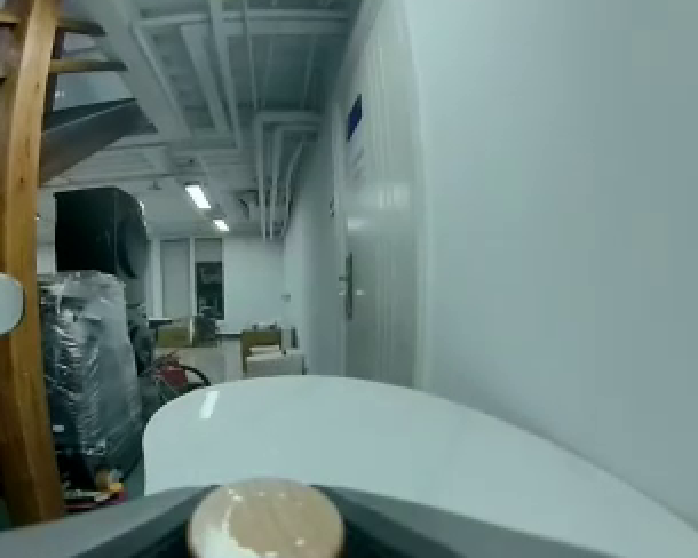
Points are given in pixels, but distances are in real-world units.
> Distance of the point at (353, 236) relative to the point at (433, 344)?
0.85 meters
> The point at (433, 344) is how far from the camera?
0.82 meters
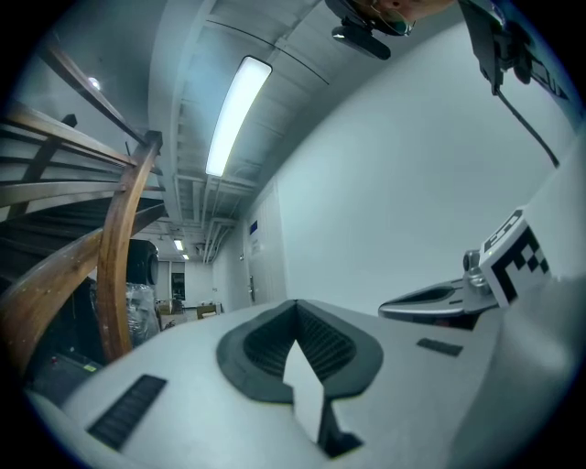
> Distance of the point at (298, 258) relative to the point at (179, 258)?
3.28 meters
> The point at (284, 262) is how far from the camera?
1.07 meters
